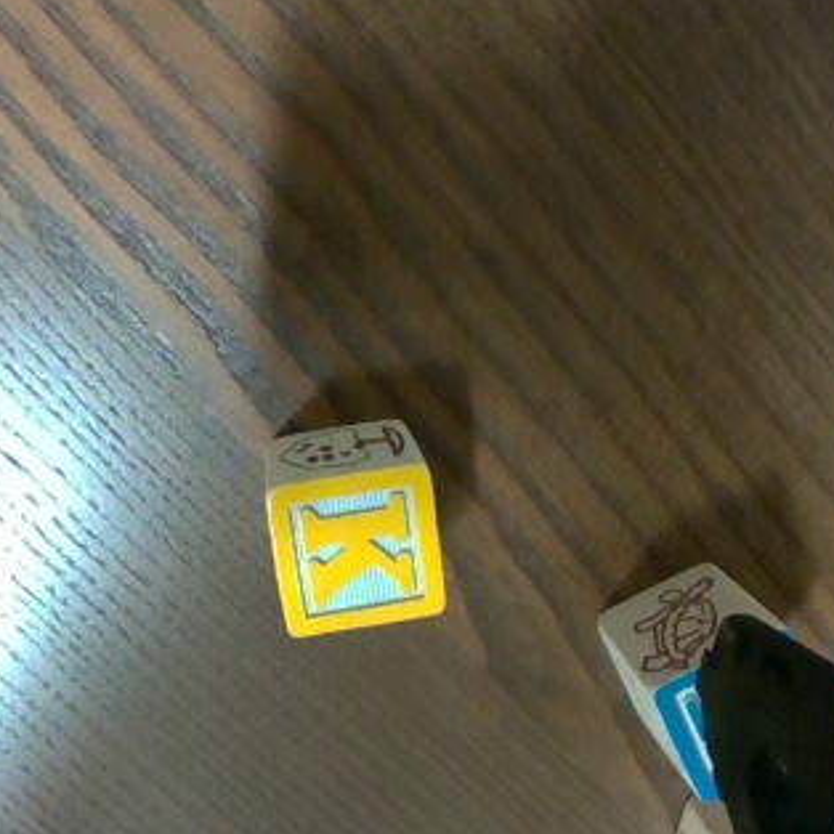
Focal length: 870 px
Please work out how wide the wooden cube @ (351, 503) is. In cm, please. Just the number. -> 2.9
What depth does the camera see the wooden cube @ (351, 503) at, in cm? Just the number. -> 15.4
